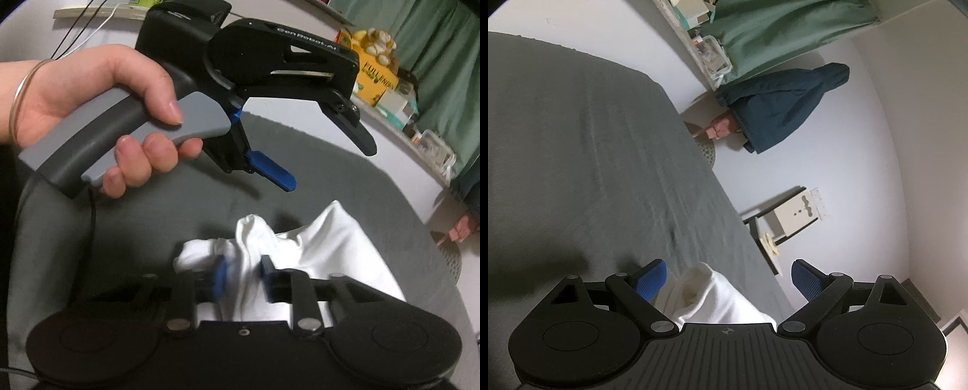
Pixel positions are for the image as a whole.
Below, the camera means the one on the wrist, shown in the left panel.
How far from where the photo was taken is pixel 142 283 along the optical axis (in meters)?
0.079

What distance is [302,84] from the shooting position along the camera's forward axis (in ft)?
0.391

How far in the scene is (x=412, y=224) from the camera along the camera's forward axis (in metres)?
0.491

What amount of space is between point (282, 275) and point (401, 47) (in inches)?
63.21

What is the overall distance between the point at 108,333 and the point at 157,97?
0.117 m

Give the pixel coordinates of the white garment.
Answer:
(330,240)

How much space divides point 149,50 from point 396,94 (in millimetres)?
1131

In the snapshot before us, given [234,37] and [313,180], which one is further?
[313,180]

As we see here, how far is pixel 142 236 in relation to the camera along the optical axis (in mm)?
181

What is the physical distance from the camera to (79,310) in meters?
0.053

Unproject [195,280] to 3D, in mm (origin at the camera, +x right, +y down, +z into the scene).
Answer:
(-20, 30, 88)

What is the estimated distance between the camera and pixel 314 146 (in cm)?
49.8

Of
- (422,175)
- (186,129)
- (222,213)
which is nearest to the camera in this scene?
(186,129)

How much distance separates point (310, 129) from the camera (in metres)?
0.534

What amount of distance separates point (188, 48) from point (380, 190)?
57.8cm

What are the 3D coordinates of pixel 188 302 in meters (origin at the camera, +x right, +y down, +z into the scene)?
(-0.019, 0.032, 0.071)

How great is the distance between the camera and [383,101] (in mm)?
849

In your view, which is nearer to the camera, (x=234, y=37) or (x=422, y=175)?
(x=234, y=37)

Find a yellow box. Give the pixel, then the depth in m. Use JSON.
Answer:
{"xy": [375, 81], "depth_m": 0.795}

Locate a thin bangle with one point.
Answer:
(18, 97)
